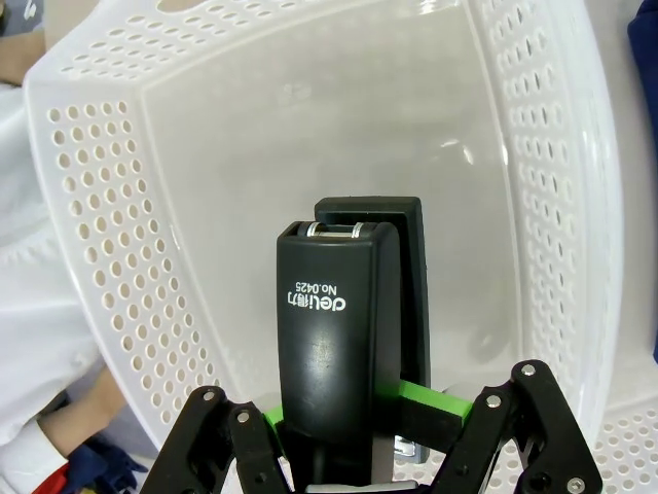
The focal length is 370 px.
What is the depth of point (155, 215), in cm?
19.6
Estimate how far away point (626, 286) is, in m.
0.159
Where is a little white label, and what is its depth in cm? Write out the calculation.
Pixel: (309, 295)
Edge pixels: (288, 294), (343, 298)
Size in pixels = √((343 − 288)² + (298 − 294)²) = 55 px
Physical size ≈ 1.4 cm
Depth = focal length × physical size ÷ size in pixels = 370 × 1.4 ÷ 55 = 9.4 cm
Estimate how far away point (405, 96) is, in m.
0.158
